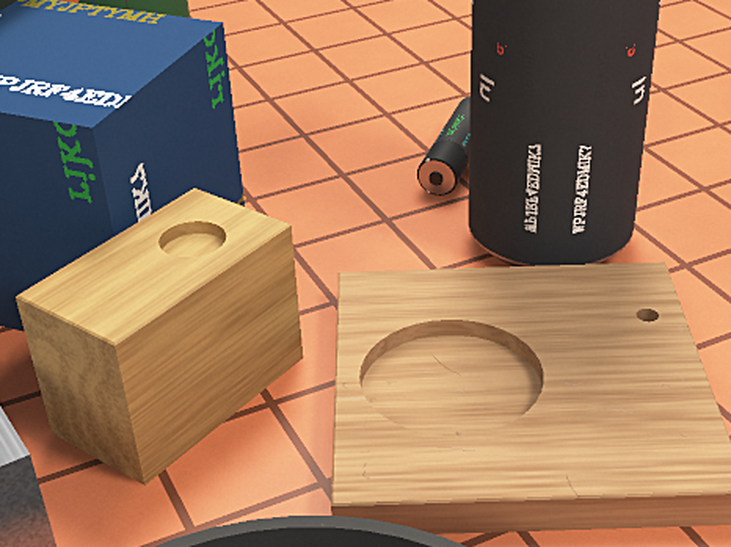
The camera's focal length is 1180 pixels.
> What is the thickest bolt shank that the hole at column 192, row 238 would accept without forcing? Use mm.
17 mm
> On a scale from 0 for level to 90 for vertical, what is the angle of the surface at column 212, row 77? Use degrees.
90°
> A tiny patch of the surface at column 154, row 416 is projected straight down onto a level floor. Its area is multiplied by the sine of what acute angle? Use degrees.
0°
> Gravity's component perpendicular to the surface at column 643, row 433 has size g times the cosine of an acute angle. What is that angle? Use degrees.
0°
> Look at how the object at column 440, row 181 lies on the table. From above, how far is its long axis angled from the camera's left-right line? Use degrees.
70°
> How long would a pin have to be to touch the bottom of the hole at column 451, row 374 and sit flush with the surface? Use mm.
5 mm
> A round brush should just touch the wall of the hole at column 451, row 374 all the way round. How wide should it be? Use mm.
48 mm
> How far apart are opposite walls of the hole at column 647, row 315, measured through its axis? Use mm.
6 mm
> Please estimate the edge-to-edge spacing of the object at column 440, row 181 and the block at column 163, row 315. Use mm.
94 mm
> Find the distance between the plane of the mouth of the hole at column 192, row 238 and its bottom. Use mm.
4 mm
